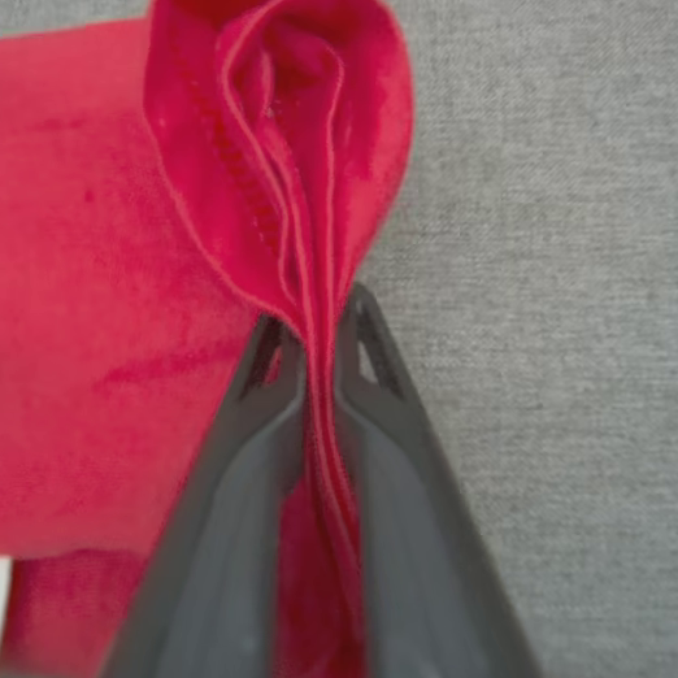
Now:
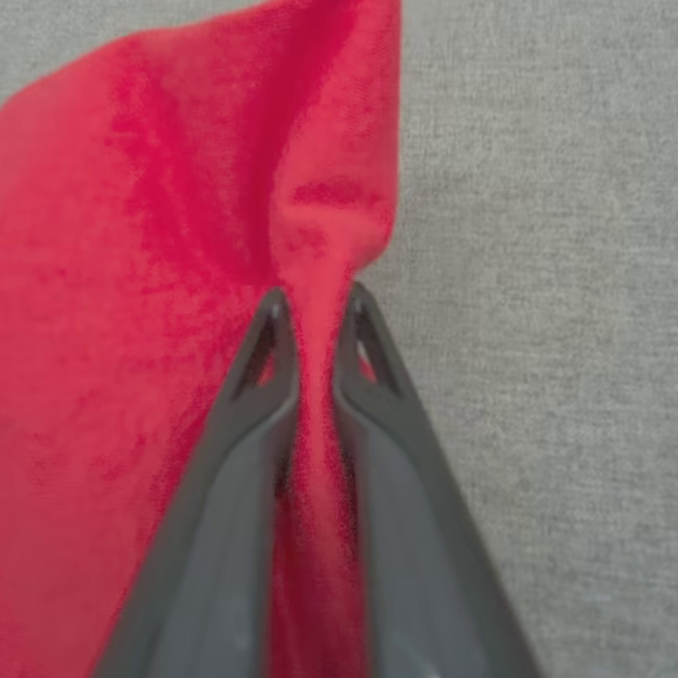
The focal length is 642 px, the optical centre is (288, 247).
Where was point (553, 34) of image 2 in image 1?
out of view
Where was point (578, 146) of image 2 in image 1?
out of view
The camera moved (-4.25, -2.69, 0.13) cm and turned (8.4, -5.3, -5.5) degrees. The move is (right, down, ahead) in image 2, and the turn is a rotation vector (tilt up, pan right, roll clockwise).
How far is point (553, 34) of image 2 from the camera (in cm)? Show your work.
In image 1: out of view, so can't triangulate
Depth by eye ≈ 19.4 cm
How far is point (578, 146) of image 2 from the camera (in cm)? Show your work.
In image 1: out of view, so can't triangulate
Depth by eye ≈ 17.1 cm
